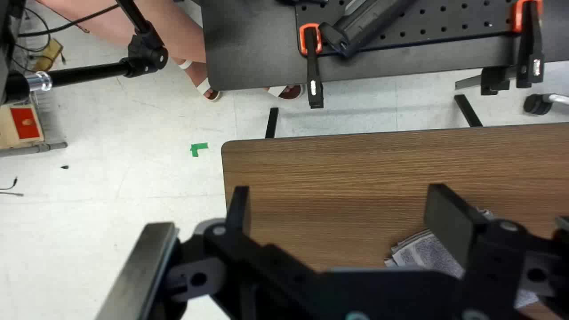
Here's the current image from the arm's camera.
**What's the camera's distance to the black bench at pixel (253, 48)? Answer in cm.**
Close to 53.5 centimetres.

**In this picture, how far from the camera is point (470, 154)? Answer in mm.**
Approximately 544 millimetres.

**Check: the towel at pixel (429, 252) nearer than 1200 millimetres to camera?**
yes

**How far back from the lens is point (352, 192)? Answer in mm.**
Around 583 millimetres.

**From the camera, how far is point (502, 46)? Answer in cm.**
Its depth is about 47.2 centimetres.

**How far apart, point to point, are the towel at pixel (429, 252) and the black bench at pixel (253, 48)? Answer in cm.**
approx 45.1 centimetres

